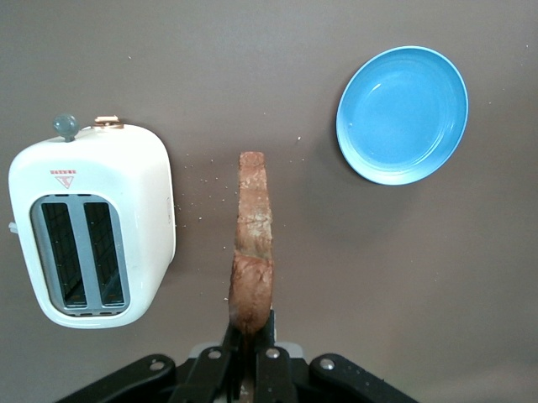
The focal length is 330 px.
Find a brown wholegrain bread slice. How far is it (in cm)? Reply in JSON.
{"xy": [250, 281], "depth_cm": 13.5}
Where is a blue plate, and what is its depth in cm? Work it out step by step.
Pixel: (404, 105)
Opposite edges: (370, 180), (434, 51)
Apparent size = √((434 - 370)² + (180 - 51)²) = 144 px
Actual size ≈ 19.7 cm
Depth = focal length × actual size / apparent size = 330 × 19.7 / 144 = 45.1 cm
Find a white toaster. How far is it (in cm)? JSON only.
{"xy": [92, 201], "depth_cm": 33.3}
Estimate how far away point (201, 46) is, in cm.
44.0
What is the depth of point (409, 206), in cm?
55.0
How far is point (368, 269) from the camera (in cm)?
58.3
